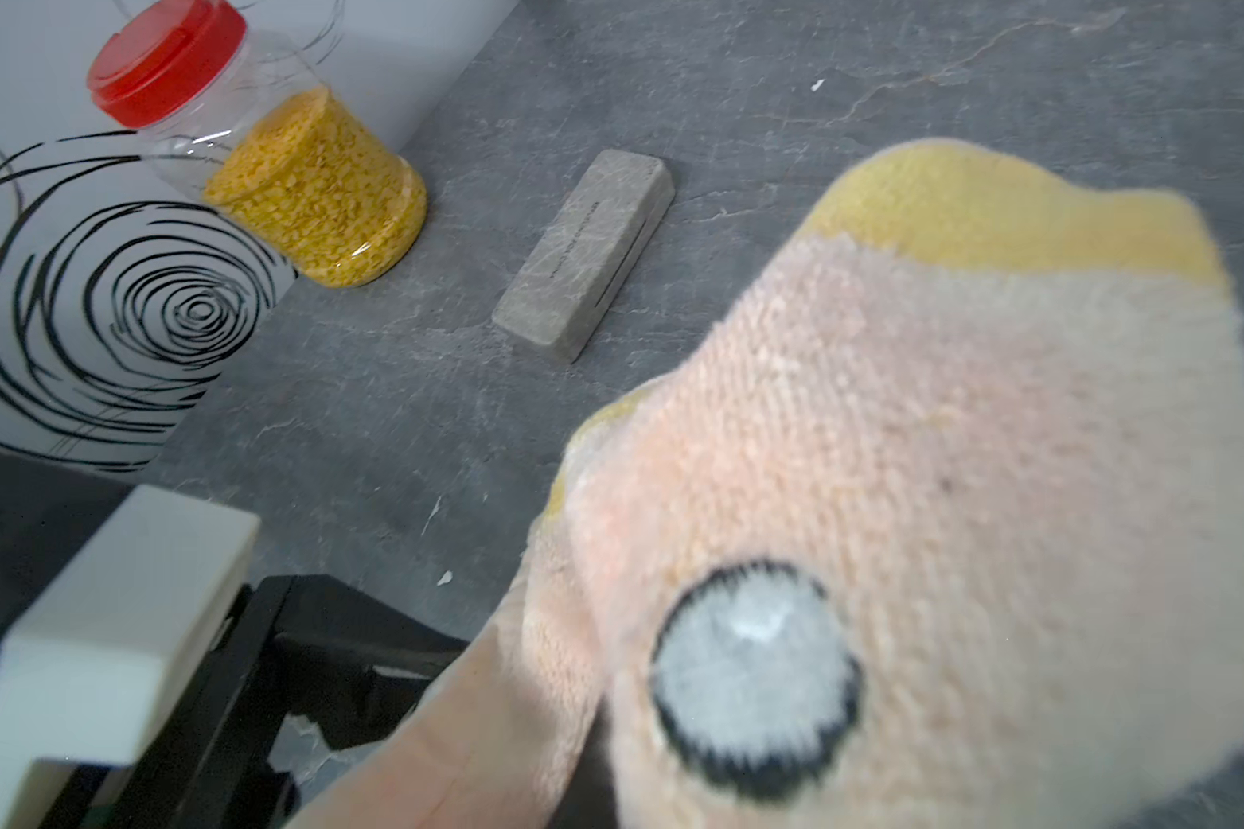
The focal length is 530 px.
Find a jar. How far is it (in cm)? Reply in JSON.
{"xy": [258, 141], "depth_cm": 40.1}
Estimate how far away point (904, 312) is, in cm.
6.2
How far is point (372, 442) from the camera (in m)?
0.416
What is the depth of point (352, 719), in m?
0.176
